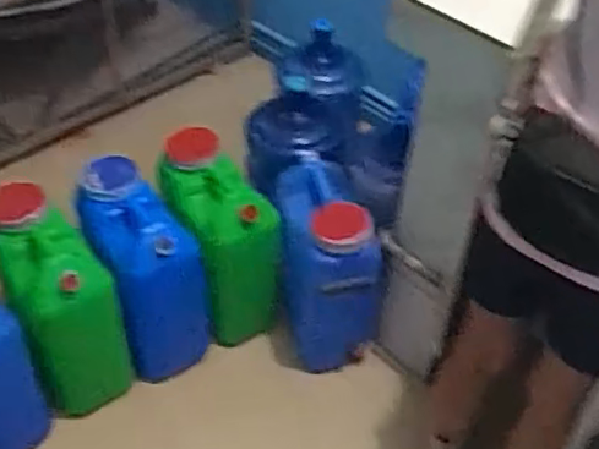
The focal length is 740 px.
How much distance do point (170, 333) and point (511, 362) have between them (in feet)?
2.372

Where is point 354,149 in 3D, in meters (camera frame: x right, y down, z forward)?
(0.128, -0.173, 1.717)

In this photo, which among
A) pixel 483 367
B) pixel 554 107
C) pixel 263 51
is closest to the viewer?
pixel 554 107

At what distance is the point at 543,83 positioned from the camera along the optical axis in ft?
2.984

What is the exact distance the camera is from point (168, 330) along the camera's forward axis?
1631mm

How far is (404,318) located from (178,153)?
652 millimetres

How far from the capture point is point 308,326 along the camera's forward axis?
64.54 inches

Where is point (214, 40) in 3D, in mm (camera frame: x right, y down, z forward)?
(-311, -676, 2744)

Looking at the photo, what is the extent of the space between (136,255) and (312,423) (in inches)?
21.52

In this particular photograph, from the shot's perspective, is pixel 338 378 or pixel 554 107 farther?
pixel 338 378

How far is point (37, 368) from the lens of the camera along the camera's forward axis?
1376 millimetres

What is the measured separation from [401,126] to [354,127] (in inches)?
4.42

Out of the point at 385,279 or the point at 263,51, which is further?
the point at 263,51

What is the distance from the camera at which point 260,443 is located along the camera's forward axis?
1654mm

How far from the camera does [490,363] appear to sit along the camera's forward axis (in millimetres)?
1460

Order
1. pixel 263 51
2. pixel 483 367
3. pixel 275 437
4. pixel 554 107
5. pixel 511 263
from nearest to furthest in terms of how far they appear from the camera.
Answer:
pixel 554 107 < pixel 511 263 < pixel 483 367 < pixel 275 437 < pixel 263 51

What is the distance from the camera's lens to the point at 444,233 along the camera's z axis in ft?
4.769

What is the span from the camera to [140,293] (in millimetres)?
1541

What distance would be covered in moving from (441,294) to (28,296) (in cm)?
77.6

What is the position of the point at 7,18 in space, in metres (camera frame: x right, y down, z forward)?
(-0.881, -0.623, 2.279)

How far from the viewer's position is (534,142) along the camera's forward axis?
3.057 feet

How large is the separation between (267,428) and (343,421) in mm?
171

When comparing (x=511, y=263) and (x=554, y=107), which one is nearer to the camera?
(x=554, y=107)
